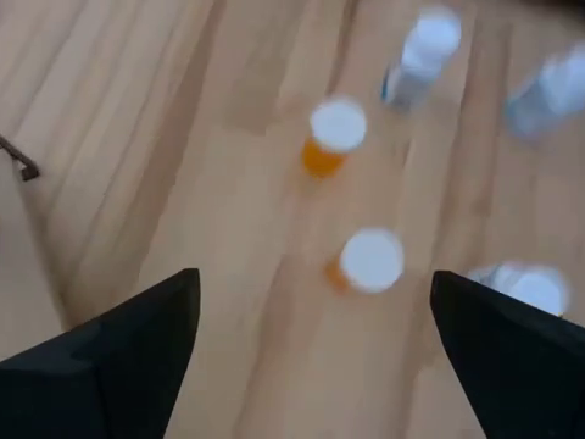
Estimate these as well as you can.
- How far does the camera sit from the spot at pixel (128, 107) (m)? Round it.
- 0.36 metres
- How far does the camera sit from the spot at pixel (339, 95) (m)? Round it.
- 0.40 metres
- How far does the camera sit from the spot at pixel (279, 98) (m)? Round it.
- 0.39 metres
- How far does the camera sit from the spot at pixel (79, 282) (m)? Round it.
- 0.32 metres
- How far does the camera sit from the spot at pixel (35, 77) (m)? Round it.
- 0.36 metres
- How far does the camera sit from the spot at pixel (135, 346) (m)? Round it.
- 0.07 metres
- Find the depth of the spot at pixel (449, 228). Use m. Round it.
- 0.38 metres
